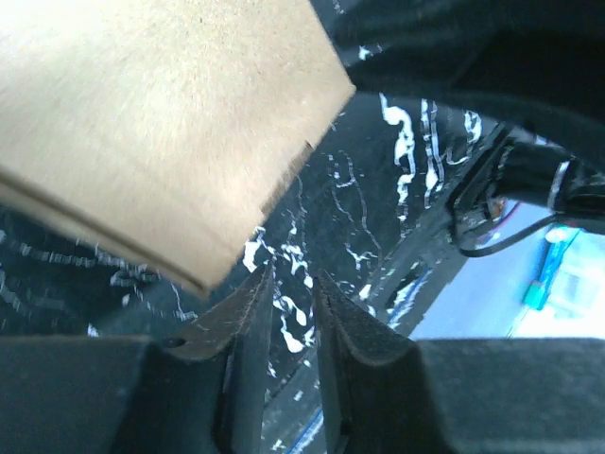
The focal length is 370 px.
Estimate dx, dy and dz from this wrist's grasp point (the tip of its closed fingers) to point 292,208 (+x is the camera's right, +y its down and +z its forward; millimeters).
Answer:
(0, -31, 62)

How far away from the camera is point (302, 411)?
291 millimetres

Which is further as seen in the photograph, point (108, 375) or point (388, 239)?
point (388, 239)

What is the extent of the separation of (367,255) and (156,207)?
0.20 meters

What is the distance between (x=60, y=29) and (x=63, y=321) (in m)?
0.11

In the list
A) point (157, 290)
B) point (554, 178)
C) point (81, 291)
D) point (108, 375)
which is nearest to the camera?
point (108, 375)

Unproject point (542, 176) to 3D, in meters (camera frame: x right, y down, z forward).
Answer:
(0.238, -0.051, 0.355)

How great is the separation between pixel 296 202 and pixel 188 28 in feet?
0.42

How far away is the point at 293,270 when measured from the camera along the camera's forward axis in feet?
0.75

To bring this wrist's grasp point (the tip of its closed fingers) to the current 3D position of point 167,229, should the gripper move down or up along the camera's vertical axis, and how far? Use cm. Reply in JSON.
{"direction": "up", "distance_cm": 1.9}

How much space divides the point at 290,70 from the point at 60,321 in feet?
0.42

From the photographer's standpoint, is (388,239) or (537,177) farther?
(537,177)

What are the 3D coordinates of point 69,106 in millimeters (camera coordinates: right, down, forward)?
(-50, -27, 80)

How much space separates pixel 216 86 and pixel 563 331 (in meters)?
0.94

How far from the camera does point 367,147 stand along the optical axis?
0.790ft

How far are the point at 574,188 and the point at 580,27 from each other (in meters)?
0.28

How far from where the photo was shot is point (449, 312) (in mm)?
452

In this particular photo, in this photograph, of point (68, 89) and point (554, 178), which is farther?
point (554, 178)

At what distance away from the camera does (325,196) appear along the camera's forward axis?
0.23 metres

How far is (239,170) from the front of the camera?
0.12 metres

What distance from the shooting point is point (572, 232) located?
0.70 m

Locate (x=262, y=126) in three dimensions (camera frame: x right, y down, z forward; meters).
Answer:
(-0.010, -0.032, 0.117)

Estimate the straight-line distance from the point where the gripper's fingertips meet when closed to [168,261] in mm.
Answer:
55

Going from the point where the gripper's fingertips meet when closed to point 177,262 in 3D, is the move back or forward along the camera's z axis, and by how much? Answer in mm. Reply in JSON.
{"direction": "back", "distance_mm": 39}

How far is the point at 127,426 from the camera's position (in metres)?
0.04

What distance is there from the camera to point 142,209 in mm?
99

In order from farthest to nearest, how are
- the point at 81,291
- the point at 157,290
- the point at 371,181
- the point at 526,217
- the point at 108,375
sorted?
the point at 526,217 > the point at 371,181 > the point at 157,290 > the point at 81,291 > the point at 108,375
